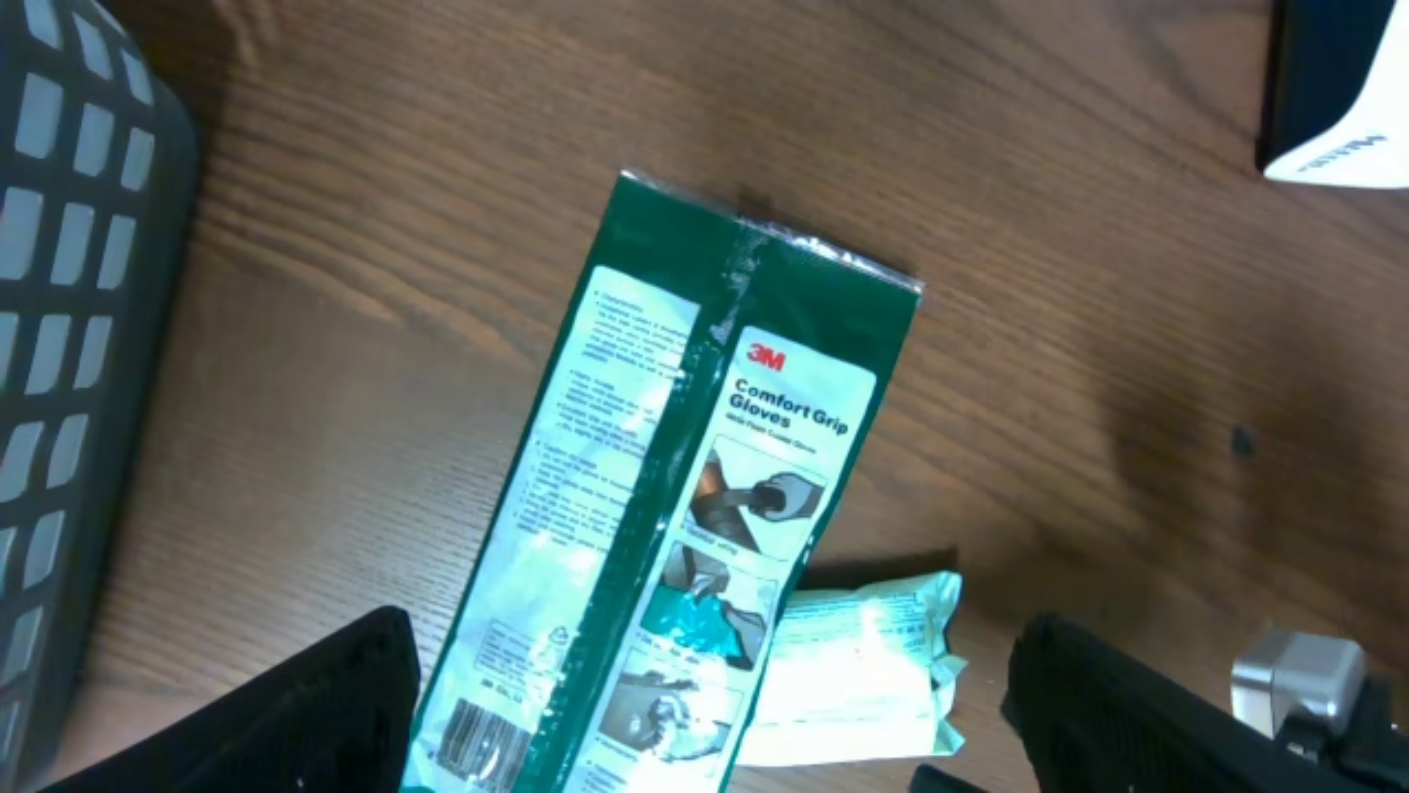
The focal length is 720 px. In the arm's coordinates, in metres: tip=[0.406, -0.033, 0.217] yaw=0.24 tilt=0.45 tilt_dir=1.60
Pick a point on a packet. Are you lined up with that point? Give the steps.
Packet: pixel (736, 327)
Spot straight below the gripper: (656, 466)
Gap right in the image: about 0.033 m
Gap up in the image: about 0.060 m
Image right, in the arm's axes = (cos(yaw), sin(yaw)) = (cos(0.24), sin(0.24)) = (0.971, 0.238)
Image up, in the arm's axes = (-sin(yaw), cos(yaw)) = (-0.238, 0.971)
Move = gap right * image right + gap up * image up = 0.033 * (0.971, 0.238) + 0.060 * (-0.238, 0.971) = (0.018, 0.066) m
Target = tip + move = (0.406, -0.033) + (0.018, 0.066) = (0.424, 0.033) m
Length of the move = sqrt(0.018^2 + 0.066^2) = 0.068 m
Lined up (within 0.02 m)? 0.068 >= 0.02, so no
